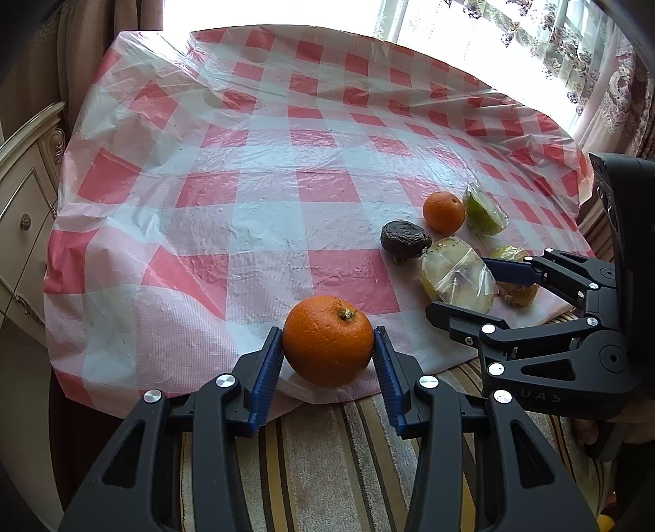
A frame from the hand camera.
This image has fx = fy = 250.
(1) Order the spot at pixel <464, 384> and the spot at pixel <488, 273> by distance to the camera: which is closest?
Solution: The spot at pixel <464, 384>
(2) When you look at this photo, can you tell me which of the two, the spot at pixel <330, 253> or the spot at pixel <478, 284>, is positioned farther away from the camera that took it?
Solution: The spot at pixel <330, 253>
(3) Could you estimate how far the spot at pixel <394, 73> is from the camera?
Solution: 0.453 metres
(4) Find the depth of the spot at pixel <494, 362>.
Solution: 0.091 metres
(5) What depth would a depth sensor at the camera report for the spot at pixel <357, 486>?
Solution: 0.087 metres
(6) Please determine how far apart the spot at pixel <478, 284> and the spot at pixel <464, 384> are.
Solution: 0.068 metres
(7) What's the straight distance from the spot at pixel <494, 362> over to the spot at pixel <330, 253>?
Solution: 0.131 metres
